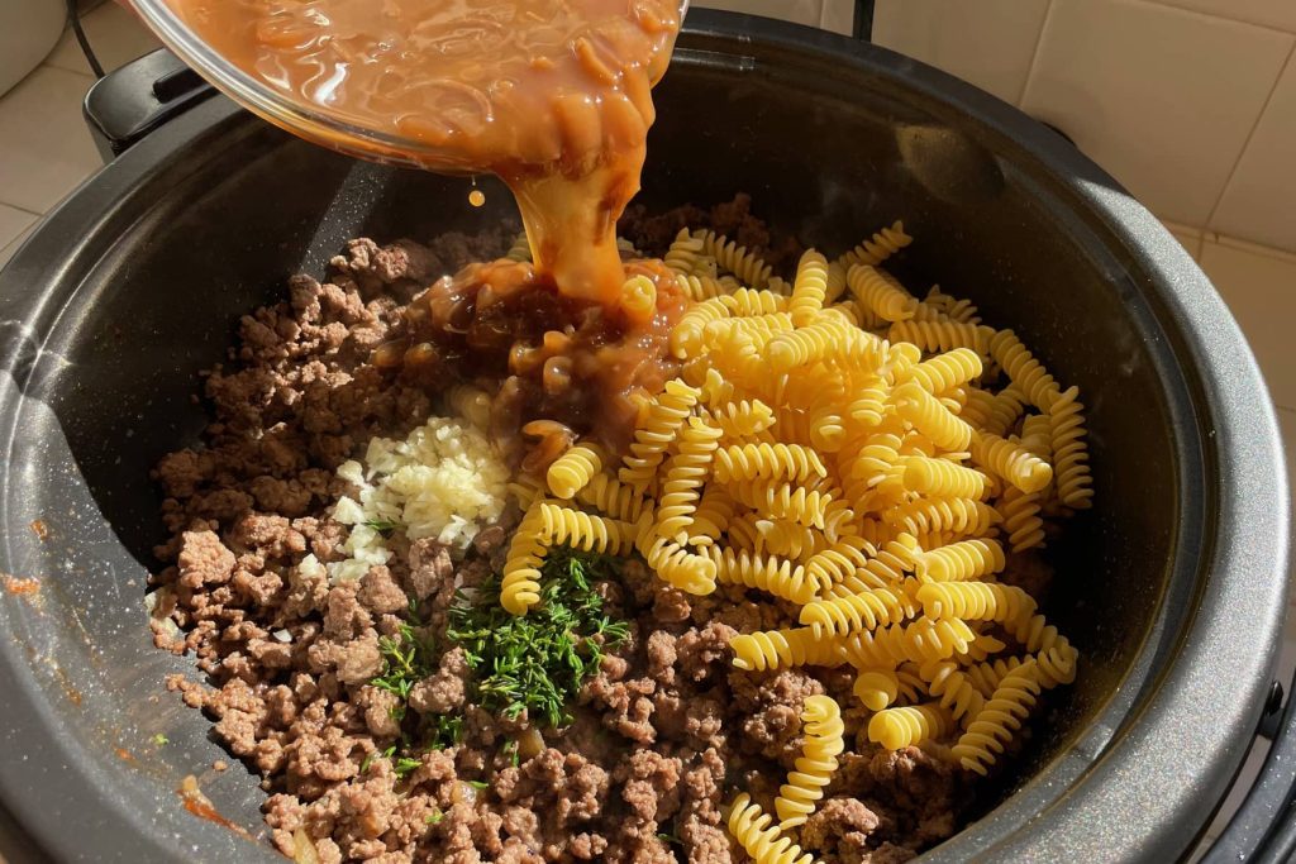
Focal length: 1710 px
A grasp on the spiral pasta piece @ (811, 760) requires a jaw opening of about 1.1 cm.
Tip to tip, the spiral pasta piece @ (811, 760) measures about 3.9 cm.
